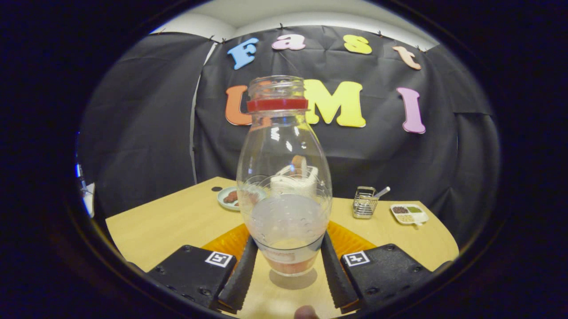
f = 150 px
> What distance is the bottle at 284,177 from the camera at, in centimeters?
roughly 8 centimeters
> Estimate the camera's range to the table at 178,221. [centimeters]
roughly 34 centimeters
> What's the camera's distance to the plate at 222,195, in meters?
roughly 0.53 meters
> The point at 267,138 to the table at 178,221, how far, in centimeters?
roughly 50 centimeters
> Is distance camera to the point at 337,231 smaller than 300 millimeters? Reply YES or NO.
YES
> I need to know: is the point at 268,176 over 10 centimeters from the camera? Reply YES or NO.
NO
